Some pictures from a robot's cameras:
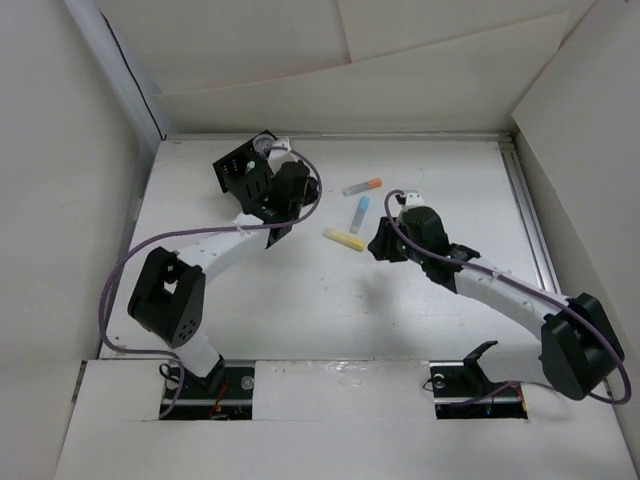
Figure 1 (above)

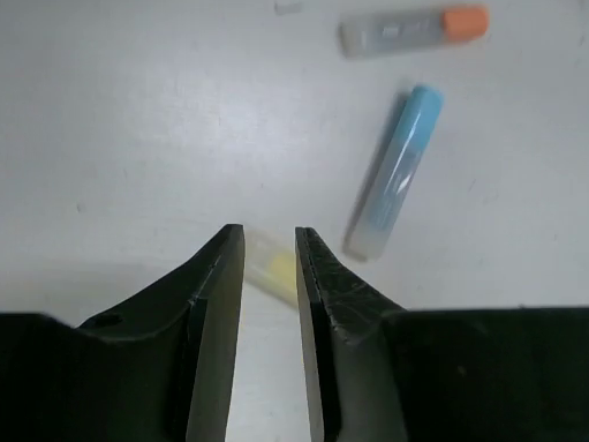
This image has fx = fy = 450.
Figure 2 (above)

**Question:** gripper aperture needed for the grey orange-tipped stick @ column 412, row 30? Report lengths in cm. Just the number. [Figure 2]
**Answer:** 2.6

